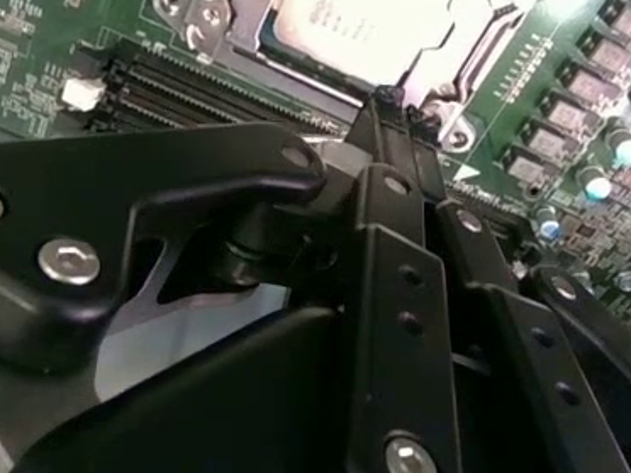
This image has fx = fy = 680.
Work out how far the spot at pixel 351,66 is from the camera's viewpoint. 185mm
Answer this for the image: the spot at pixel 251,68 closer to the camera than the spot at pixel 99,190? (yes/no) no
Work out whether the spot at pixel 53,399 or the spot at pixel 341,114 is the more distant one. the spot at pixel 341,114
How much distance lies between the spot at pixel 53,399 and the spot at pixel 443,14, point to point? 143mm
Compare the spot at pixel 321,404 with the spot at pixel 443,14: which one is closer to the camera? the spot at pixel 321,404
Roughly how far is the spot at pixel 341,114 from the spot at pixel 321,404 in the actual scene? 137mm
Based on this photo, what's the distance between the spot at pixel 99,190 and the spot at pixel 351,66? 115mm
